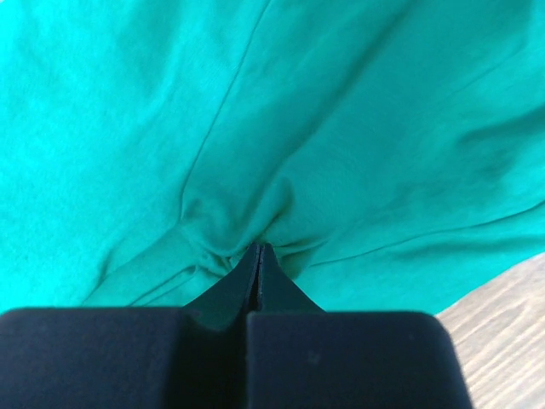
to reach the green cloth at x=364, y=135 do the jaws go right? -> Yes.
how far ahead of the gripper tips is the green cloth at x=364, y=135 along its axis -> 38 mm.
